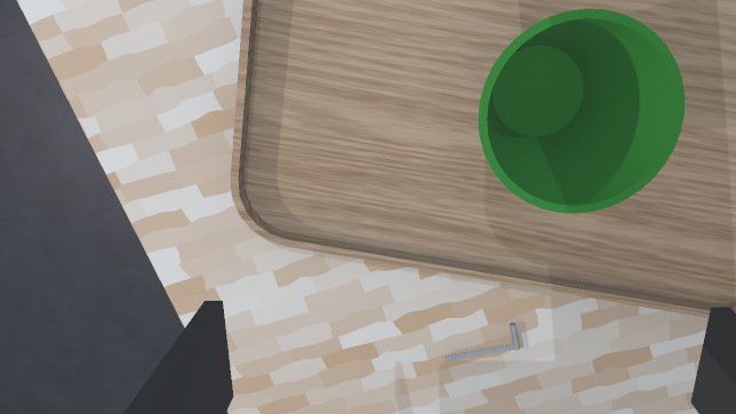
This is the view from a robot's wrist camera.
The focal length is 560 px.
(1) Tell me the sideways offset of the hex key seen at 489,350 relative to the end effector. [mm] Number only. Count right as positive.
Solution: 33
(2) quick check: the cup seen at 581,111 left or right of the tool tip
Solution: right
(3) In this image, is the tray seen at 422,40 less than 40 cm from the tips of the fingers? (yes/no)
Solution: Yes.
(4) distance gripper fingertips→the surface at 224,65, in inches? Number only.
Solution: 8.4
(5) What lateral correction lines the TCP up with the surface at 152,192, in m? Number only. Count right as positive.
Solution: -0.144
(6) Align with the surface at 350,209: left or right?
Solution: left
